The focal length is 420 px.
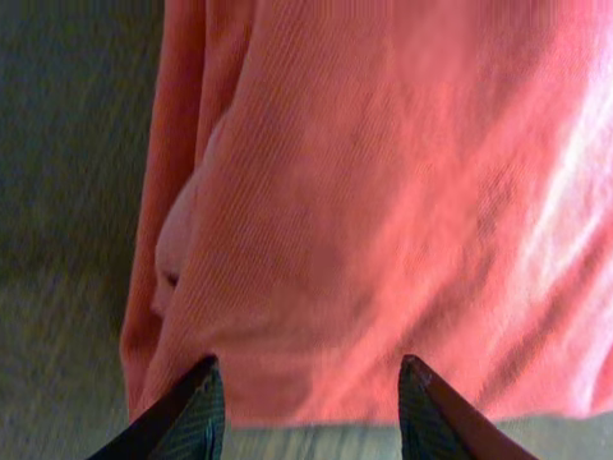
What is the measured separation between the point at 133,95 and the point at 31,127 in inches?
1.05

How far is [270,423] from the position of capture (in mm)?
120

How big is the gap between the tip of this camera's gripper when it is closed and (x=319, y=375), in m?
0.021

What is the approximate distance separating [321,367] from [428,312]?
0.035 metres

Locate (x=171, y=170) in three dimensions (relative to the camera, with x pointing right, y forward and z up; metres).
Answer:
(-0.037, 0.113, 0.016)

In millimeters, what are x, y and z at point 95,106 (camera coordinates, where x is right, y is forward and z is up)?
(-57, 113, 33)

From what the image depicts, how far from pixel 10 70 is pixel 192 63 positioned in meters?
0.045

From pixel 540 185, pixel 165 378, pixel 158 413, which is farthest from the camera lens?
pixel 540 185

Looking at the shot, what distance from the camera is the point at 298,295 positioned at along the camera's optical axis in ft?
0.332

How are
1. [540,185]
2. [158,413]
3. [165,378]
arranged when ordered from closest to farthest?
[158,413] → [165,378] → [540,185]

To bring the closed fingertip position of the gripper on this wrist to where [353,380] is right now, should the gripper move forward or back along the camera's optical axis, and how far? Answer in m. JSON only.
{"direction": "forward", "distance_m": 0.025}

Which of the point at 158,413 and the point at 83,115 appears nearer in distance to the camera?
the point at 158,413

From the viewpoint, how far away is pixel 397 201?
10.4cm

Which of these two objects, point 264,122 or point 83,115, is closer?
point 264,122

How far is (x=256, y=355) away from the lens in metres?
0.103

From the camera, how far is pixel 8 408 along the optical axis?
0.344ft

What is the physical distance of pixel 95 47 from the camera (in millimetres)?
113

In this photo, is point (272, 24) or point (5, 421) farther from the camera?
point (5, 421)

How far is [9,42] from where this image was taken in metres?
0.105

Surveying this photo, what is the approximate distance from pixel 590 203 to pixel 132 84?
0.464 feet

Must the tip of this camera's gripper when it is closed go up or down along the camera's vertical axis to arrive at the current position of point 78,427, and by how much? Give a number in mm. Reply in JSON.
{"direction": "down", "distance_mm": 19}

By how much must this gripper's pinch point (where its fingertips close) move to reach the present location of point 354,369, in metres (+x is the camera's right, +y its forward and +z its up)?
(0.013, 0.023, -0.006)

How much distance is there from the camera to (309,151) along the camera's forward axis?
92mm

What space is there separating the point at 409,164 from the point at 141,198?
74 millimetres

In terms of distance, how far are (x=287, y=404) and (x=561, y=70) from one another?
0.116m

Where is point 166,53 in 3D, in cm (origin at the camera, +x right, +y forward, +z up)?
(-3.7, 11.2, 4.8)

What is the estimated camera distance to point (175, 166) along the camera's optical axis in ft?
0.372
